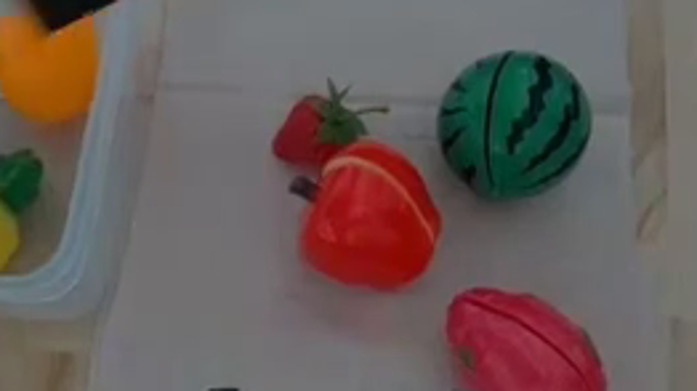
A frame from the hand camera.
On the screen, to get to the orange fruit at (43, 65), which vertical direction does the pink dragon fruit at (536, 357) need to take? Up
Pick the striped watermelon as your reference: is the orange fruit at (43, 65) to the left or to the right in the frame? Left
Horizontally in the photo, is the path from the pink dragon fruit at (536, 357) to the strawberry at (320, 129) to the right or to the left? Left
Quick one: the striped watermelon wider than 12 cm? No
